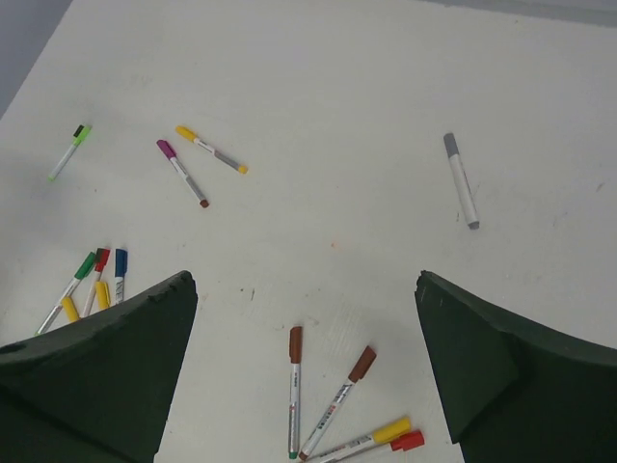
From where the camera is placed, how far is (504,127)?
0.447 metres

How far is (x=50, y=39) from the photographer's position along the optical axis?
71.8 centimetres

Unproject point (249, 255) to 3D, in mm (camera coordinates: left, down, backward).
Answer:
(79, 27, -489)

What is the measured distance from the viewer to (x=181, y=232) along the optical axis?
1.717 ft

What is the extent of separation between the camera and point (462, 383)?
0.105 meters

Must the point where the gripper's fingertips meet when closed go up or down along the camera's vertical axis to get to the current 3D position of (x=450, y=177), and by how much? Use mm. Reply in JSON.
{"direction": "up", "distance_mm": 85}

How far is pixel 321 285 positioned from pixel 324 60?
32.5 cm

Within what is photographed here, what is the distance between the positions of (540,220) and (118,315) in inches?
17.27

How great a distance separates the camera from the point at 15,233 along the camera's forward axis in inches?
23.74

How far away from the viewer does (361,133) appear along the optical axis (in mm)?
493

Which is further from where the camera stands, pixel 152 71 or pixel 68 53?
pixel 68 53

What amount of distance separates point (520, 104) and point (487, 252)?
0.189 meters

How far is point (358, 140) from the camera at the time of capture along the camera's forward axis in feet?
1.612

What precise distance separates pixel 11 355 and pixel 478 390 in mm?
103

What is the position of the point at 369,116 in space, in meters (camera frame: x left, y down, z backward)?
(-0.079, -0.156, -0.496)

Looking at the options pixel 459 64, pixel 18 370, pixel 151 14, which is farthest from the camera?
pixel 151 14

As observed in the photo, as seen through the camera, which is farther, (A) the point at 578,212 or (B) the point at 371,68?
(B) the point at 371,68

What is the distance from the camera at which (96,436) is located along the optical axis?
80 millimetres

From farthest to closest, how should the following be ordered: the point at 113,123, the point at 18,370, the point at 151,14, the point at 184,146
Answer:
the point at 151,14 > the point at 113,123 > the point at 184,146 > the point at 18,370

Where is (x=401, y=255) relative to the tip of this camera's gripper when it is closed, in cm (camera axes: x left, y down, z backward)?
(-10.8, 0.7, -29.0)

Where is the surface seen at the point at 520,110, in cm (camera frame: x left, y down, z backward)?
(-25.3, -14.9, -44.8)

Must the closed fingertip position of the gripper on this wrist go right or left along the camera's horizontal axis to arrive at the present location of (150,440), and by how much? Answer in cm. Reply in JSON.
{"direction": "left", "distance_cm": 4.4}

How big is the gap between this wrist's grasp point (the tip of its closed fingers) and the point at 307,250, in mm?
321

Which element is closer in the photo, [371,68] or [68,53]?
[371,68]

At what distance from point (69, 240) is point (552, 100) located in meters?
0.691

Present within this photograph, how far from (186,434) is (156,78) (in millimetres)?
535

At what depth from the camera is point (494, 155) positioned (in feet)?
1.449
